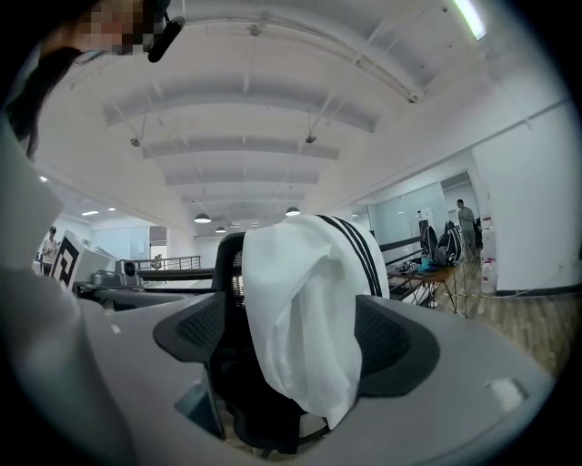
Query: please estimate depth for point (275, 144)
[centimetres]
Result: about 321.8cm
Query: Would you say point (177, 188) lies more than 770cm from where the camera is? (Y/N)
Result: N
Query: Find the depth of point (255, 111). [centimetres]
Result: about 203.5cm
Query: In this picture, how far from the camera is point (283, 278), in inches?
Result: about 5.4in
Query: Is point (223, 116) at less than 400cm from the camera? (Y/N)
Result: Y
